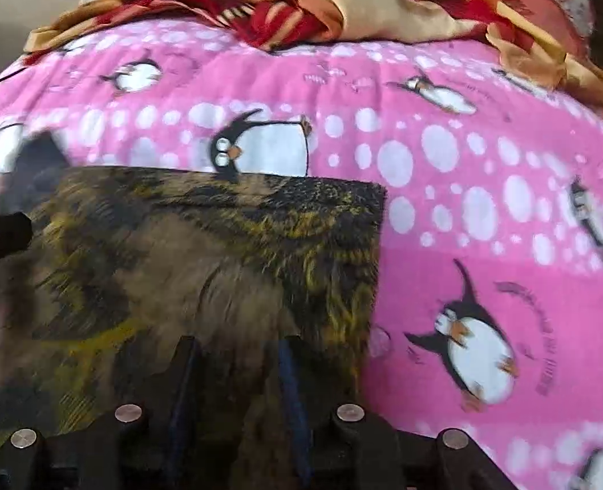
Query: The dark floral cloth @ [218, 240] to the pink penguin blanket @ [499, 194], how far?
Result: I get 129 mm.
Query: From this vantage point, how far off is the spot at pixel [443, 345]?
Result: Roughly 130 mm from the viewpoint.
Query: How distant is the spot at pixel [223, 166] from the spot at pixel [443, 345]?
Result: Close to 125 mm.
